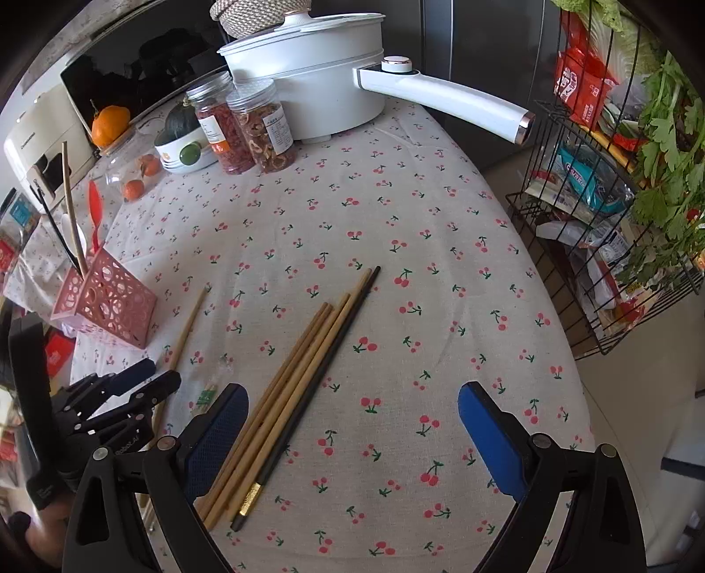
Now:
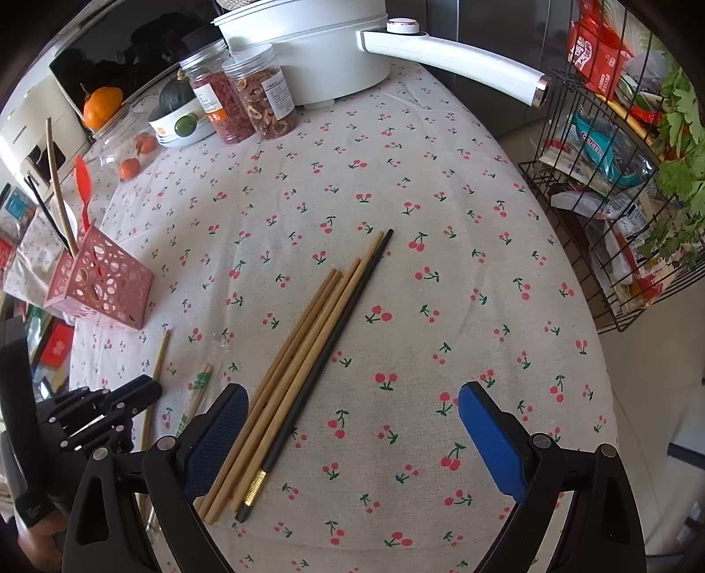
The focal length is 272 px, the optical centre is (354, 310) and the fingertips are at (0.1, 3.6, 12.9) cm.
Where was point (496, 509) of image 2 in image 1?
[474, 521]
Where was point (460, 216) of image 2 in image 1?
[443, 253]
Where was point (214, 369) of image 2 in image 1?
[217, 388]
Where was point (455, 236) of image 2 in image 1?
[438, 273]
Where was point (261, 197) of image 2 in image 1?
[260, 230]
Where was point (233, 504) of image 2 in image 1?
[229, 514]
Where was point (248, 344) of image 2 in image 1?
[246, 368]
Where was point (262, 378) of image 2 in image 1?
[259, 399]
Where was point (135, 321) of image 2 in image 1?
[139, 341]
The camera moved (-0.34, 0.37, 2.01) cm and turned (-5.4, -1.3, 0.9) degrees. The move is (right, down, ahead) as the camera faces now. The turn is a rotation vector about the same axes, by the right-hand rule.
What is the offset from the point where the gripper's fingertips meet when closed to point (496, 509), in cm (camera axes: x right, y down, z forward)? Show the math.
In image 1: (474, 521)
Lens distortion: too large to triangulate
Depth by eye ≈ 12.0 cm
Right of the camera ≈ 9.0 cm
Down from the camera ≈ 12.6 cm
Offset = (right, down, depth) − fingertips = (9.0, 12.6, 12.0) − (0.1, 3.6, 12.9) = (8.9, 9.0, -0.9) cm
If I closed now, would that point be between the fingertips? no
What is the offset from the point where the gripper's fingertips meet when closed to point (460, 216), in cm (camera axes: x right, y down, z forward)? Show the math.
In image 1: (443, 253)
Lens distortion: too large to triangulate
Depth by eye ≈ 20.2 cm
Right of the camera ≈ 8.7 cm
Down from the camera ≈ -7.7 cm
Offset = (right, down, depth) − fingertips = (8.7, -7.7, 20.2) − (0.1, 3.6, 12.9) = (8.6, -11.3, 7.3) cm
If I closed now, would that point be between the fingertips? no
